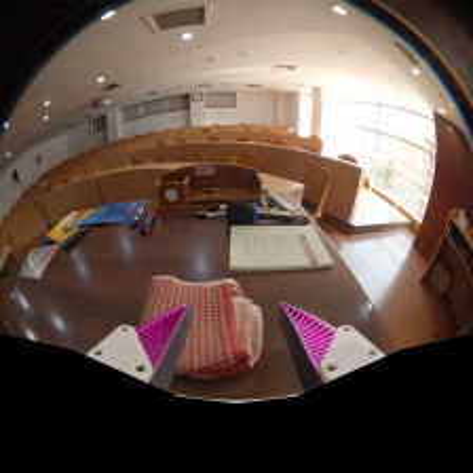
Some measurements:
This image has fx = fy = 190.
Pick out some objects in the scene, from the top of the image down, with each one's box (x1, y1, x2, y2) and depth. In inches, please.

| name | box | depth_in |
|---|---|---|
| wooden chair | [232, 150, 260, 171] | 94.8 |
| wooden chair | [188, 152, 207, 163] | 97.8 |
| wooden chair | [127, 156, 144, 167] | 111.9 |
| wooden desk organizer | [154, 165, 262, 209] | 28.5 |
| wooden chair | [302, 167, 332, 220] | 73.1 |
| blue booklet | [82, 201, 146, 226] | 26.1 |
| black gooseneck microphone | [226, 201, 308, 224] | 21.9 |
| white book | [230, 226, 334, 272] | 18.3 |
| red checkered cloth | [139, 277, 262, 378] | 9.0 |

